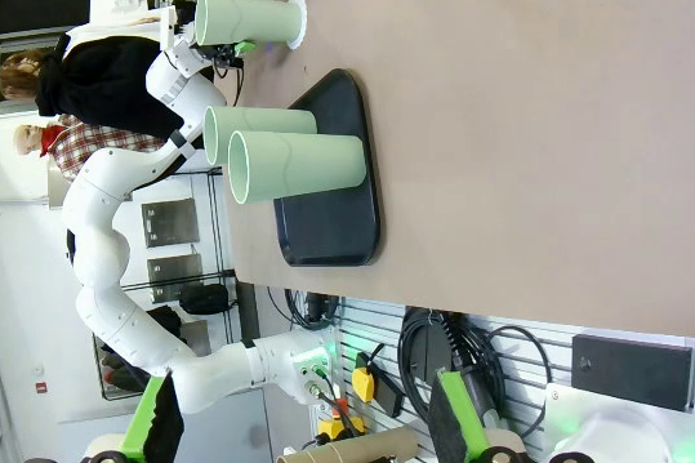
check: width of the cup near (271, 167) < 1 inch?
A: No B: Yes
Answer: A
Estimate the actual length of the cup near (271, 167).
A: 3.9 inches B: 6.7 inches
Answer: B
